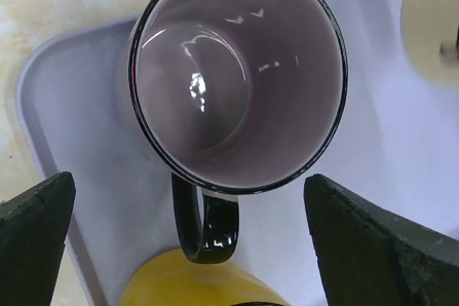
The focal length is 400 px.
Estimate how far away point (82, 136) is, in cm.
21.7
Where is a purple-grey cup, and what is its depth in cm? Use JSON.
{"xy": [238, 71], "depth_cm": 23.1}
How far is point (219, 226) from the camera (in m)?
0.16
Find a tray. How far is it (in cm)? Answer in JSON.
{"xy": [68, 91], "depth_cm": 21.4}
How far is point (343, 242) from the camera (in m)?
0.11
